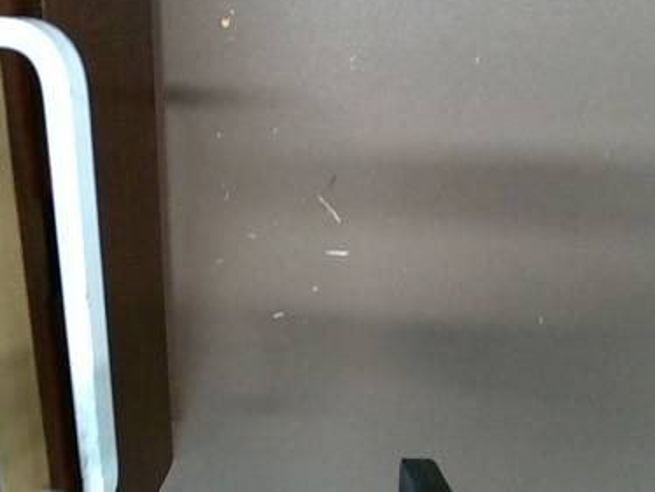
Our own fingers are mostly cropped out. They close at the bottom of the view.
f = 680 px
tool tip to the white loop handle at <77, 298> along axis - 0.033 m
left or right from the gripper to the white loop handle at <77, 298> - left
